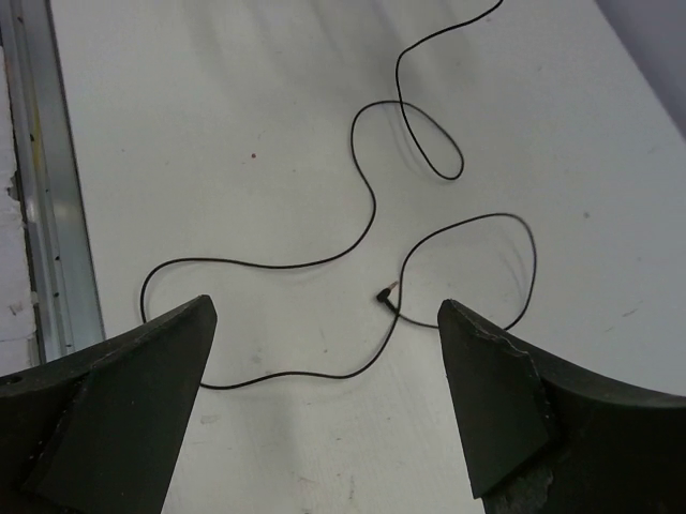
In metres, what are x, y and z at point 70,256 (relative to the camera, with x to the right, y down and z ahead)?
(-0.211, -0.005, 0.320)

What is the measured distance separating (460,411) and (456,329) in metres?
0.025

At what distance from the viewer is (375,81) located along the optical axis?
457mm

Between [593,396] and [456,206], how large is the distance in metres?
0.370

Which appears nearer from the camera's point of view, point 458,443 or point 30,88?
point 458,443

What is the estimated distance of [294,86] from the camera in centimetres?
42.9

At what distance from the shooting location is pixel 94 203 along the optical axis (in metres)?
0.338

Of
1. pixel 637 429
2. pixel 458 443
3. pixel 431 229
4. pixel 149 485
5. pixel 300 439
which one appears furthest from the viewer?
pixel 431 229

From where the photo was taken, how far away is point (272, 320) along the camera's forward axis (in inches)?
13.31

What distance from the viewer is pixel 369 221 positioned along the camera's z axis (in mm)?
392

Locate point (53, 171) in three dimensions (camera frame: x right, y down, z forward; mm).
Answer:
(-239, -75, 341)

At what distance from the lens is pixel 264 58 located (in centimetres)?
43.3

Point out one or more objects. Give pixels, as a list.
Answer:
- cord [373,203]

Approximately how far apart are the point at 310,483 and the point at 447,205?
0.279 metres

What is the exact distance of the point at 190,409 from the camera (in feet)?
0.425

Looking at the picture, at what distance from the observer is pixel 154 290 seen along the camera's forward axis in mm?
325

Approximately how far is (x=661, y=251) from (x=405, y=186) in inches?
12.09

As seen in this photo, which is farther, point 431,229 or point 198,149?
point 431,229
